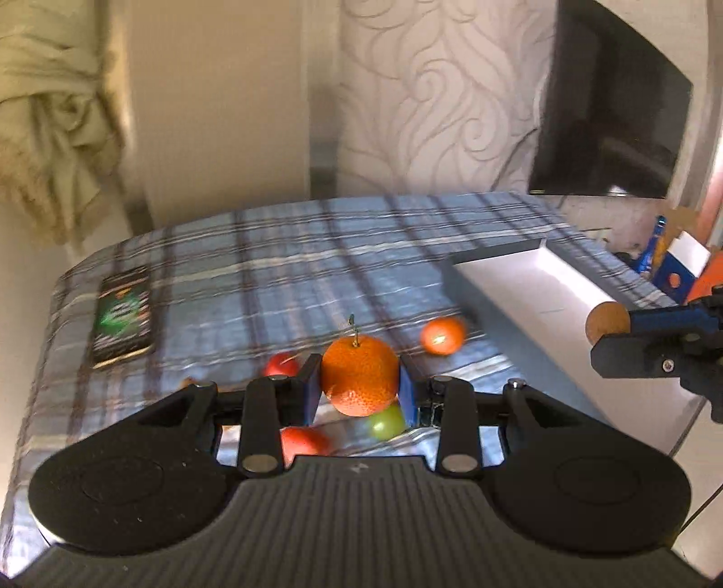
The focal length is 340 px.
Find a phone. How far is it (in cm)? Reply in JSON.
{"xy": [124, 325], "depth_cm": 29.6}
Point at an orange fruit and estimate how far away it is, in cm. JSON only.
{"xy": [360, 378], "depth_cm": 13.0}
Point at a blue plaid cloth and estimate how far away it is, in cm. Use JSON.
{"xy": [247, 286], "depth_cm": 36.8}
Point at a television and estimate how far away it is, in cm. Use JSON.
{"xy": [616, 101], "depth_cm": 60.2}
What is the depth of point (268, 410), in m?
0.082
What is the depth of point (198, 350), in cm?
29.0
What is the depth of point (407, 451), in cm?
22.0
